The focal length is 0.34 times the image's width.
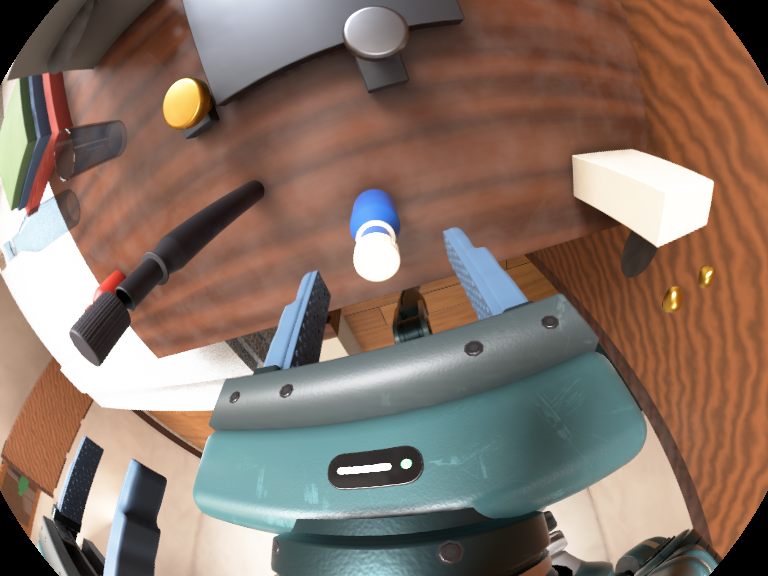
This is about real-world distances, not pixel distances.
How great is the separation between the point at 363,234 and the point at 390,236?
0.72 inches

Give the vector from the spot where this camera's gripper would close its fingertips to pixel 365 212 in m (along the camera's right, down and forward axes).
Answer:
(-0.013, -0.042, 0.035)

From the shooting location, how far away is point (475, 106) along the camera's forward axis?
0.617ft

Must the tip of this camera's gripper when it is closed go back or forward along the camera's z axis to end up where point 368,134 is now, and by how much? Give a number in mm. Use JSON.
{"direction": "forward", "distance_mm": 51}

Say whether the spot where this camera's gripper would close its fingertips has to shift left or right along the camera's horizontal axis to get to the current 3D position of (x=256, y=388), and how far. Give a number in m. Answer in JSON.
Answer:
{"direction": "left", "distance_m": 0.038}

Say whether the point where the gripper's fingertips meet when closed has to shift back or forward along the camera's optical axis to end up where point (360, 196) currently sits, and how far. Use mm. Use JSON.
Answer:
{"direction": "forward", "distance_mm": 72}

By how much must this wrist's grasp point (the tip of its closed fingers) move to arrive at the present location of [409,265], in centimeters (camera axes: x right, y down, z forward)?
(2.8, -1.1, 13.0)

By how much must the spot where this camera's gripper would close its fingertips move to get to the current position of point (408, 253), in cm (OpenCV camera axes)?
(2.6, -2.3, 12.1)

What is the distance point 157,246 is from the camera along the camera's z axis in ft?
0.331

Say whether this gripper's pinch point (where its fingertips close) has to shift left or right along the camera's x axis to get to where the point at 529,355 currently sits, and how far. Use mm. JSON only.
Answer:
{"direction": "right", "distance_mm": 32}

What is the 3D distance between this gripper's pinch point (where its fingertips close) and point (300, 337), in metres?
0.067

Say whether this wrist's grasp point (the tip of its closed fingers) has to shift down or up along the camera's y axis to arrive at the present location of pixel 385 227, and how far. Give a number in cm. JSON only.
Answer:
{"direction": "up", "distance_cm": 2.8}

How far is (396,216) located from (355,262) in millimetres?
62

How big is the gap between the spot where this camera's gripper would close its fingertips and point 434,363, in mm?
99

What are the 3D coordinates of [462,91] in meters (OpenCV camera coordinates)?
(0.070, -0.175, 0.180)

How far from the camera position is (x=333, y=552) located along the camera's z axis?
0.078ft

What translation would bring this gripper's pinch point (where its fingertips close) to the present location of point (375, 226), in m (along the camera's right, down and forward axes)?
(-0.006, -0.028, 0.022)

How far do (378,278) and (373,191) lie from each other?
3.96 inches

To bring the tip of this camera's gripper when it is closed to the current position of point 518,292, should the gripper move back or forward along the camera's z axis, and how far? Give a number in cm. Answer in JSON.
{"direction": "back", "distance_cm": 6.8}

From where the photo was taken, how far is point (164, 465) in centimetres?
199.6
